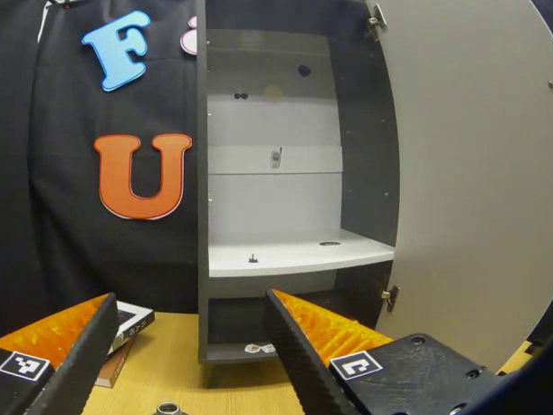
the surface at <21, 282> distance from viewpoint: 61.5 cm
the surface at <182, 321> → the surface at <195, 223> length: 33.4 cm
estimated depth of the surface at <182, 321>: 75.7 cm
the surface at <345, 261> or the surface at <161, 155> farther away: the surface at <161, 155>
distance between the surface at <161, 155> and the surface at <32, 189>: 45.2 cm
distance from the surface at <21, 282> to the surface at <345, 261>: 90.6 cm
